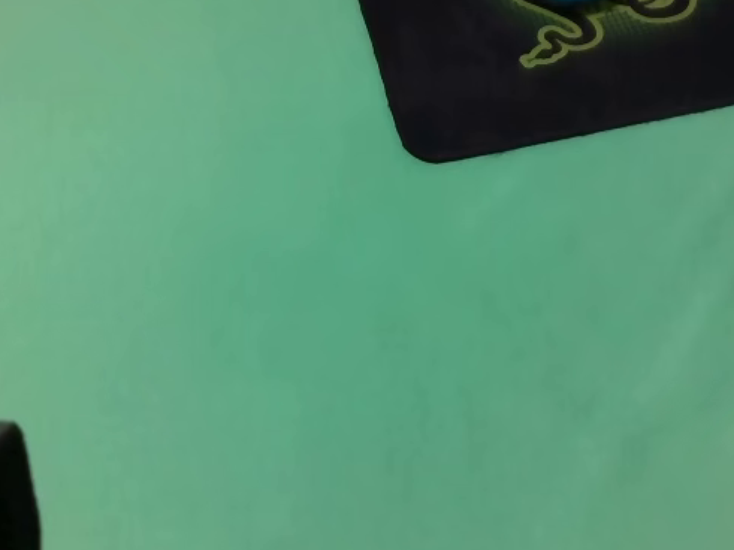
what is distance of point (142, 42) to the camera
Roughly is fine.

49 centimetres.

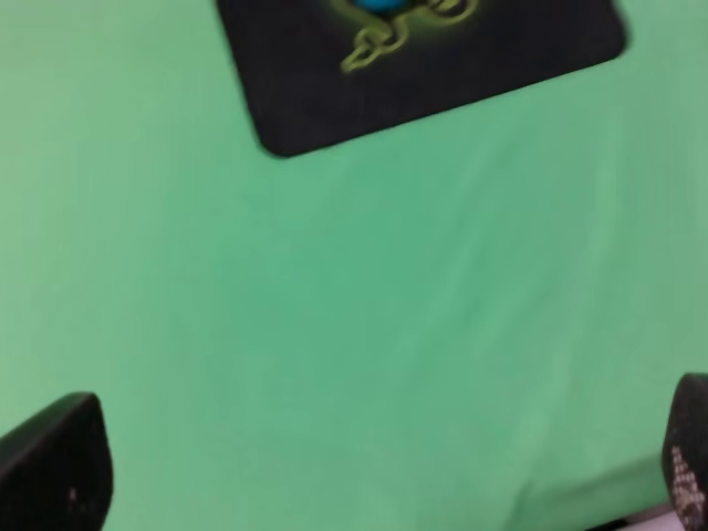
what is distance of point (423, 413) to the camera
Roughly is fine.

43 centimetres.

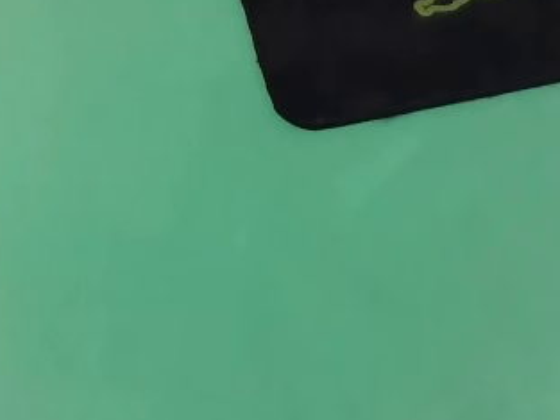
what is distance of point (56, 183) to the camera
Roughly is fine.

43 centimetres.

